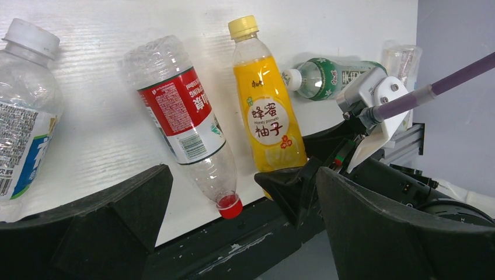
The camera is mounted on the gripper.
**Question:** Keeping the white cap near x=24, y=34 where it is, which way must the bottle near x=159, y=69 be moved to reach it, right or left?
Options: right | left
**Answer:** left

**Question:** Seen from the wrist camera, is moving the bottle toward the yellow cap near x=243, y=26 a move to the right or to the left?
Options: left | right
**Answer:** right

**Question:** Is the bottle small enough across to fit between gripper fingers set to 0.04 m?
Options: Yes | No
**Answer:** No

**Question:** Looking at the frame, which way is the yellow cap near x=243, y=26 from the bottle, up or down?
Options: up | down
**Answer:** up

